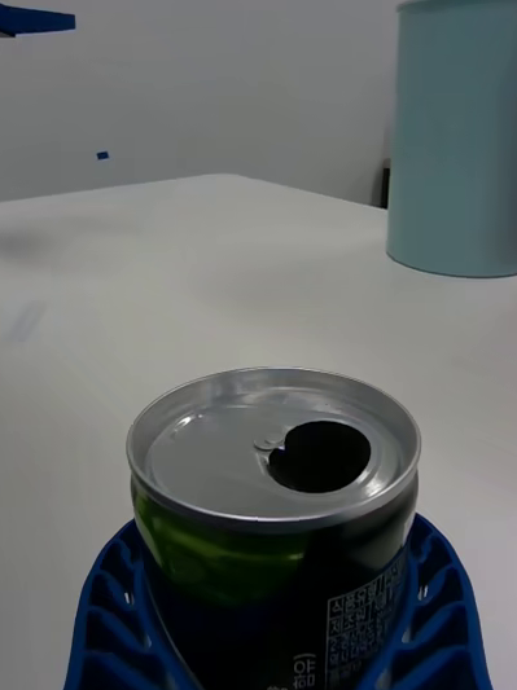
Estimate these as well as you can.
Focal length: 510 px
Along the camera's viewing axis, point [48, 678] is sixteen centimetres out.
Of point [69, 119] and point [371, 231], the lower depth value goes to point [371, 231].
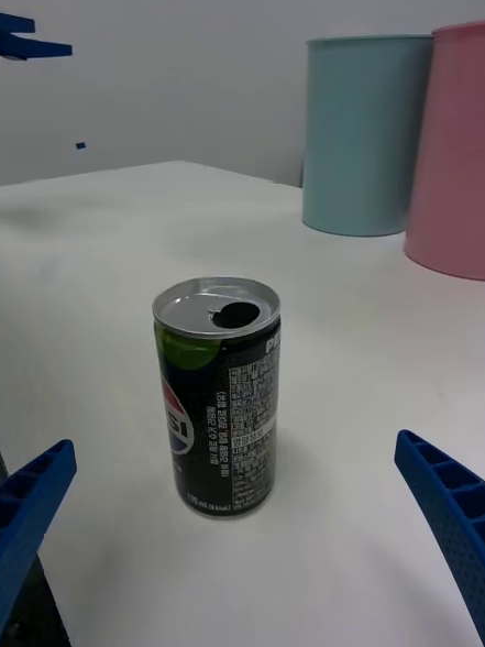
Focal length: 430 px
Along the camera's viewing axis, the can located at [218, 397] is seventeen centimetres out.
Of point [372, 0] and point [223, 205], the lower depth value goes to point [223, 205].
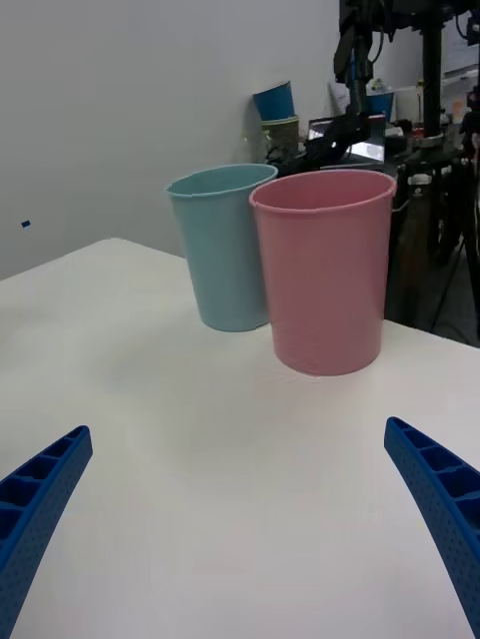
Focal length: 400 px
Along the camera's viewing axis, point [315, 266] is forty-two centimetres out.
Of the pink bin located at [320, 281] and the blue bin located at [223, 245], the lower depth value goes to the pink bin.
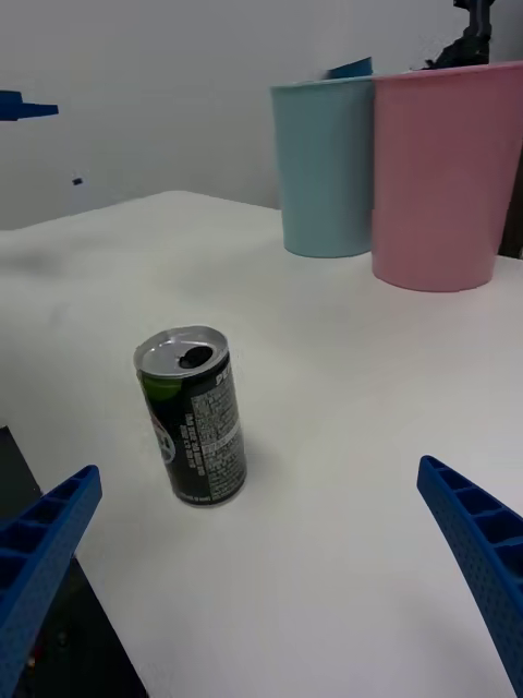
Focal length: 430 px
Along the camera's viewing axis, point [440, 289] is fifty centimetres out.
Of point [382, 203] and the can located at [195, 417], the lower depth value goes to the can located at [195, 417].
